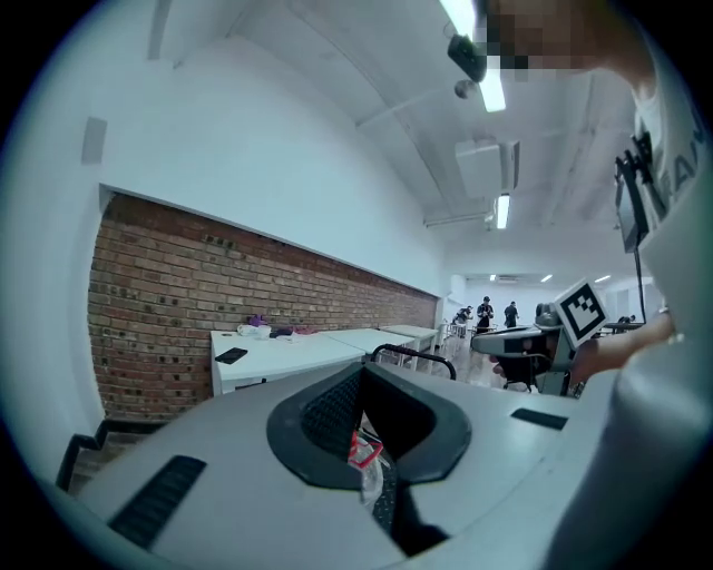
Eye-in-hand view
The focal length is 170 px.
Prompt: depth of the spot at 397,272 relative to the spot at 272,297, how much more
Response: approx. 1.13 m

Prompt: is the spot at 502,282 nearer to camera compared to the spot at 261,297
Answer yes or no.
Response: no

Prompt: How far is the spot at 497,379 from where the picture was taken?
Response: approx. 2.03 m

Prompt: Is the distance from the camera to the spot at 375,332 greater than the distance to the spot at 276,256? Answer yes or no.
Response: yes

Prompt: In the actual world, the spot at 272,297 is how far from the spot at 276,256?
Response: approx. 0.31 m

